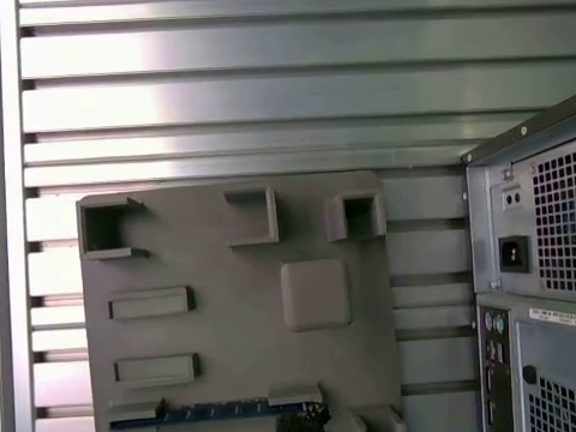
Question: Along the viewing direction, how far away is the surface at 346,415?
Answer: I'd say 33 centimetres.

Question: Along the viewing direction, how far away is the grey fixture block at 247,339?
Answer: I'd say 33 centimetres.

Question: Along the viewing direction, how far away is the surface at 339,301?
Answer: I'd say 20 centimetres.

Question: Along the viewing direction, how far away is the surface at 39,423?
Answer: I'd say 32 centimetres.

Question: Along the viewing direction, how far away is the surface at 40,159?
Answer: I'd say 34 centimetres.

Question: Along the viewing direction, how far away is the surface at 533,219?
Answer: I'd say 29 centimetres.

